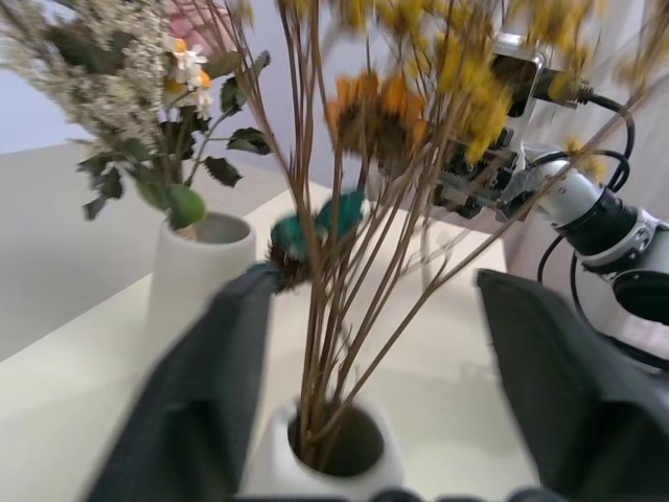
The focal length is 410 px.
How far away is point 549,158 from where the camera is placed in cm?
35.9

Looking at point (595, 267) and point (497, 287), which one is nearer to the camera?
point (497, 287)

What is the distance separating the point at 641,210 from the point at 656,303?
3.31 inches

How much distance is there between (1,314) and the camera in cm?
33.6

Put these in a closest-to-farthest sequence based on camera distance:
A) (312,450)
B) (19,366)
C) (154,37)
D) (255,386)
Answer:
1. (255,386)
2. (312,450)
3. (154,37)
4. (19,366)

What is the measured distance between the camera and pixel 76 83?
0.692 feet

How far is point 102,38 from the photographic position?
0.20m

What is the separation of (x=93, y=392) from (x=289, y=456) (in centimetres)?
23.2

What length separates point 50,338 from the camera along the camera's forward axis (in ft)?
1.05

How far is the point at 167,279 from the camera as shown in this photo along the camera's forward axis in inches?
9.52

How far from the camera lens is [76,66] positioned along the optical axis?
0.21m

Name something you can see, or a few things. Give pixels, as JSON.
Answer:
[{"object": "stems", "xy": [323, 345]}]

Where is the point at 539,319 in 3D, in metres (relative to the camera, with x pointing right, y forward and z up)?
(0.038, 0.076, -0.012)

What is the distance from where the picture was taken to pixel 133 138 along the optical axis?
21.9 centimetres

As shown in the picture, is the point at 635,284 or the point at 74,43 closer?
the point at 74,43

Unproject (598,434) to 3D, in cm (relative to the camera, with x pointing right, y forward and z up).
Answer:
(4.4, 6.8, -3.0)

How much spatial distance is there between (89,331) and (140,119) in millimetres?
208

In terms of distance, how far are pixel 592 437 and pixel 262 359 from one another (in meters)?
0.07
